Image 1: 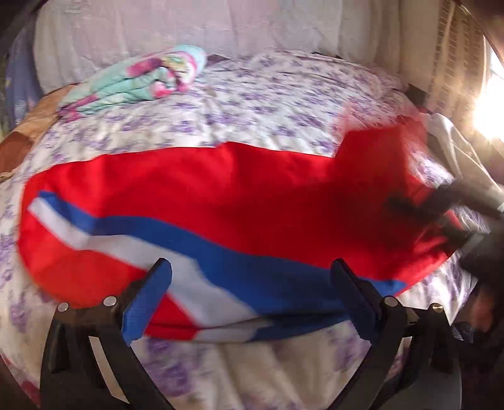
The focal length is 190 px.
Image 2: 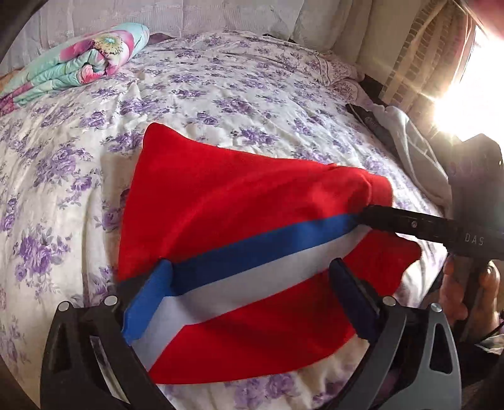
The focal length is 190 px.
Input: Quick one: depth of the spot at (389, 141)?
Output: From the look of it, the spot at (389, 141) is 39.0 centimeters from the camera.
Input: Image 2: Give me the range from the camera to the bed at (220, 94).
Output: Relative to the camera, the bed at (220, 94) sits at a depth of 30.4 centimeters.
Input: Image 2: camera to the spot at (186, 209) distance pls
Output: The image puts the spot at (186, 209) at a depth of 11.2 centimeters.
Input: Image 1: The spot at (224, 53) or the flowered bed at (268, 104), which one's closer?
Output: The flowered bed at (268, 104) and the spot at (224, 53) differ in depth, and the closer of them is the flowered bed at (268, 104).
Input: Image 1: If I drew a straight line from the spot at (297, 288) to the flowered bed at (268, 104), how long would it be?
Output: A straight line from the spot at (297, 288) to the flowered bed at (268, 104) would be 37.3 centimeters long.
